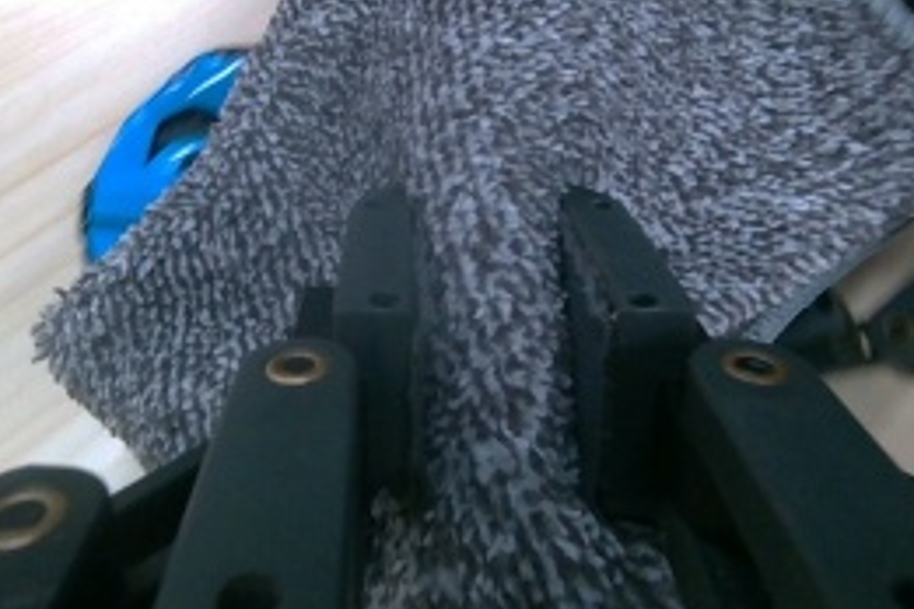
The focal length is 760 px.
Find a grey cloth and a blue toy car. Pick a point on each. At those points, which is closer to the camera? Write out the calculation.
Grey cloth: at (579, 57), depth ≈ 11.1 cm
Blue toy car: at (155, 138), depth ≈ 16.0 cm
Comparison: 11.1 < 16.0
Closer: grey cloth
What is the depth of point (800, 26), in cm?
11.4
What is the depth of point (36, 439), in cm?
14.8
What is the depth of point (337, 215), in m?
0.104
